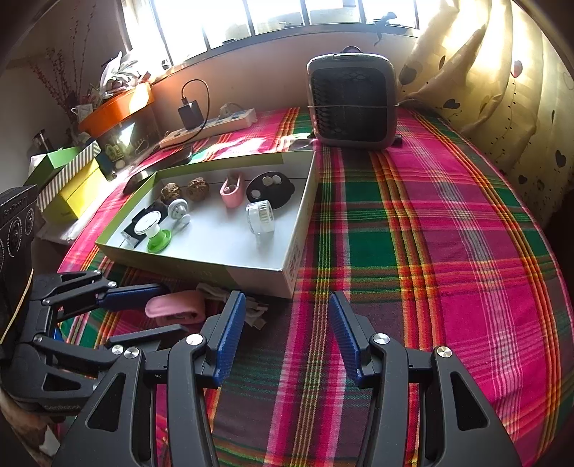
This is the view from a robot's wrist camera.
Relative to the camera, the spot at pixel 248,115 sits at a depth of 16 inches.
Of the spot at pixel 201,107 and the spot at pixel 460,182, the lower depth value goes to the spot at pixel 460,182.
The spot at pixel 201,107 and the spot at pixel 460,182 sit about 26 inches from each other.
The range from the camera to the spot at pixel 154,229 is 8 inches.
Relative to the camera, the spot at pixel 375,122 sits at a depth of 9 inches.
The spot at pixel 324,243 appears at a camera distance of 7 inches.
